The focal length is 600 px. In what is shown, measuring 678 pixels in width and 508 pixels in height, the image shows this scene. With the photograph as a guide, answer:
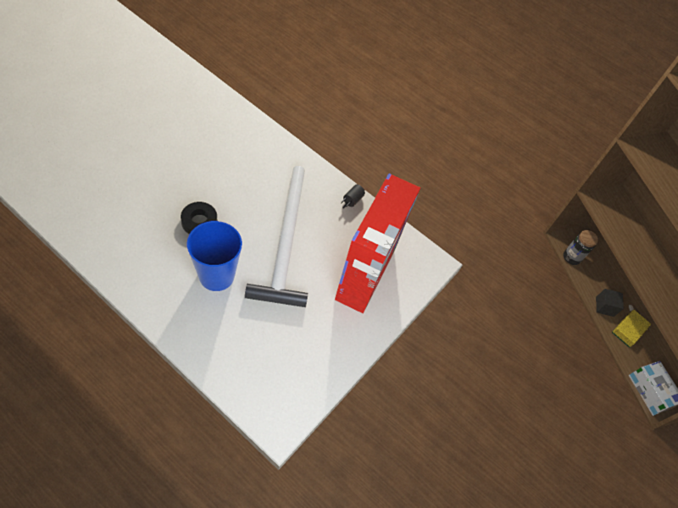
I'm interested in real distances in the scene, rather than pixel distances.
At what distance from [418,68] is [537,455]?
1.585 meters

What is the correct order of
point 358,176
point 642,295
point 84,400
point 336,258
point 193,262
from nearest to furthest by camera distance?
point 193,262, point 336,258, point 84,400, point 642,295, point 358,176

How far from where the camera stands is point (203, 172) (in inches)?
47.70

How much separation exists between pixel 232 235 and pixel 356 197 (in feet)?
0.930

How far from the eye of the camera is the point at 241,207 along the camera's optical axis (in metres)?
1.179

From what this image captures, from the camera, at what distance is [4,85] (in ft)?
4.130

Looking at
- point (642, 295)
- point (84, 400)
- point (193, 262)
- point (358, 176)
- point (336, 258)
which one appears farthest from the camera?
point (358, 176)

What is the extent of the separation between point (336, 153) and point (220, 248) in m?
1.201

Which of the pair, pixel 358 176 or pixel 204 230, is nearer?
pixel 204 230

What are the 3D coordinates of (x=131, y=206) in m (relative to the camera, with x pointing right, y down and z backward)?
(-0.394, -0.091, -1.146)

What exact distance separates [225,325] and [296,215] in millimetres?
258

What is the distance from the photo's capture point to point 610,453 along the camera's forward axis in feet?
5.728

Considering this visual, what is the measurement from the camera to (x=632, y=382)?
1.866m

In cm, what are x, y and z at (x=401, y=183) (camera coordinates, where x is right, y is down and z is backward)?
(10.4, -11.8, -100.3)

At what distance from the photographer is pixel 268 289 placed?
1063 mm

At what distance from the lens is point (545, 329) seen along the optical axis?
1934 millimetres

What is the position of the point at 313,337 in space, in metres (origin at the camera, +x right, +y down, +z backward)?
(-0.044, 0.146, -1.056)

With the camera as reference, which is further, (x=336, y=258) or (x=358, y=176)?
(x=358, y=176)

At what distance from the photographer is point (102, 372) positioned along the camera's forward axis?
1.665 meters

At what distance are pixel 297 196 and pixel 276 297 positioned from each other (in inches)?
9.01

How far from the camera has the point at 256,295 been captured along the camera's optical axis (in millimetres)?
1059

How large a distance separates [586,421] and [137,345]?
1328mm
